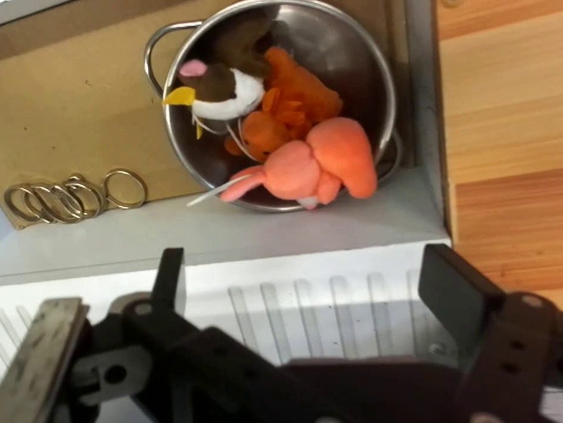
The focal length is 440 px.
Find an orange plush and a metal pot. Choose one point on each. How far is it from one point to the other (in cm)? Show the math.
Orange plush: at (301, 103), depth ~ 24.0 cm
Metal pot: at (332, 46), depth ~ 23.3 cm
Offset across the image ~ 3.2 cm
Depth offset = 24.0 - 23.3 = 0.7 cm
Total distance = sqrt(offset across the image**2 + depth offset**2) = sqrt(3.2**2 + 0.7**2) = 3.3 cm
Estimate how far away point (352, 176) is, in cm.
23.0
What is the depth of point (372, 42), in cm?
20.3
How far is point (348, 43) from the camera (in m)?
0.223
